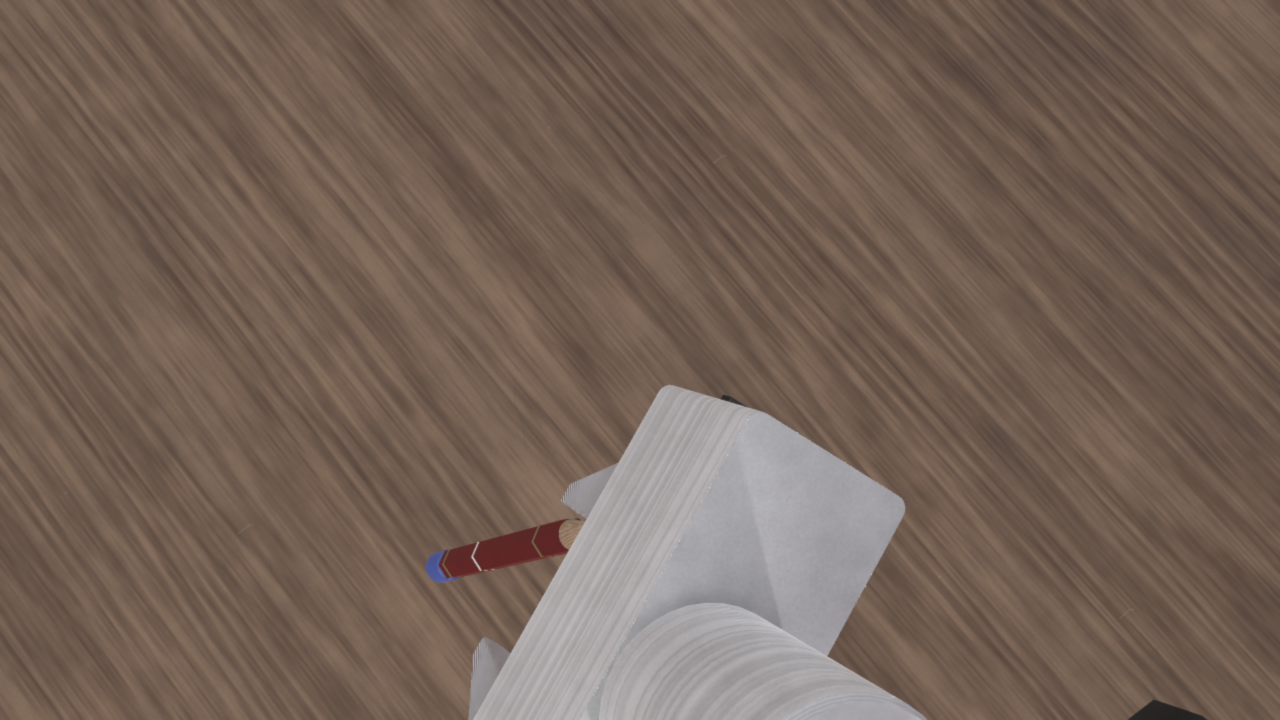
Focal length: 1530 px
> What distance separates the pencil at (504, 551) from the point at (630, 550)? Report lengths in metres.
about 0.128 meters
> Which is more close to camera, the pencil at (504, 551) or the point at (819, 511)?
the point at (819, 511)
> Which is nearer in depth, the point at (736, 341) or the point at (743, 614)?
the point at (743, 614)
